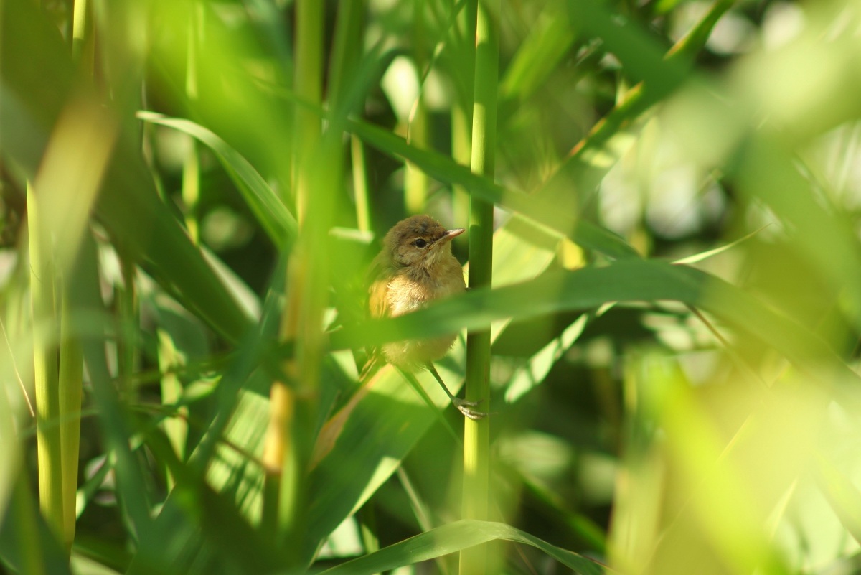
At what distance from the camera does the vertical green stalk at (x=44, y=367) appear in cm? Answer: 31 cm.
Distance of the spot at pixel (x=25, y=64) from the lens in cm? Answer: 24 cm.
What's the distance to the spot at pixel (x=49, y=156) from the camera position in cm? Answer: 25 cm.
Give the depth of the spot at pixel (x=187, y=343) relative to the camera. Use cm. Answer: 43 cm.
